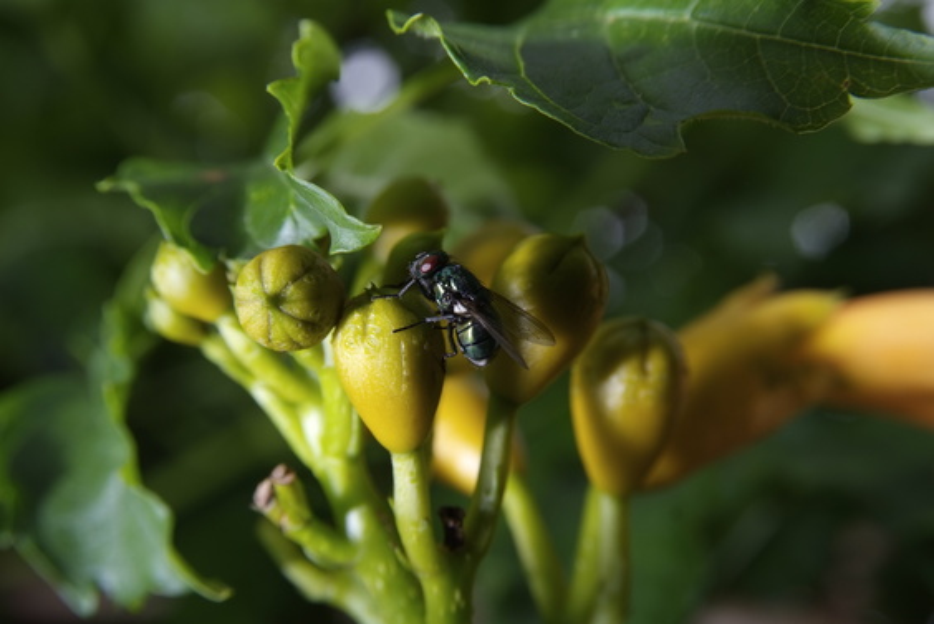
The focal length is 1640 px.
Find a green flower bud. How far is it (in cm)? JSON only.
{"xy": [625, 401], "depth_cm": 9.8}
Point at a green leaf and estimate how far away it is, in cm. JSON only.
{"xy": [254, 184], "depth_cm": 10.0}
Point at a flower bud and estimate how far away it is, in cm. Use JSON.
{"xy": [744, 374], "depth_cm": 11.1}
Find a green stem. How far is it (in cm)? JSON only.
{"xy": [489, 485], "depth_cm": 9.2}
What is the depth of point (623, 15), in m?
0.100
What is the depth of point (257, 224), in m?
0.095
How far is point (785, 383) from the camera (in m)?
0.115
